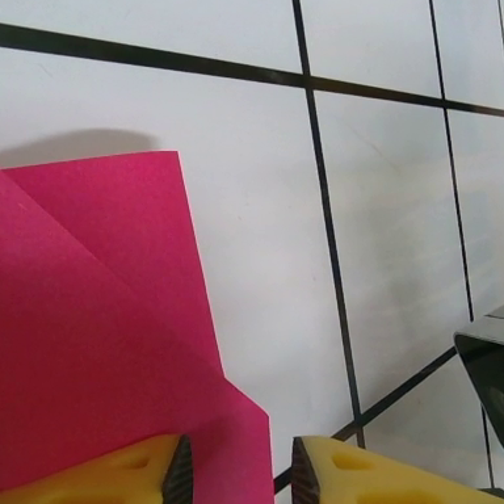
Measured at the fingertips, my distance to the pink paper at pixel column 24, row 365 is 4 centimeters.
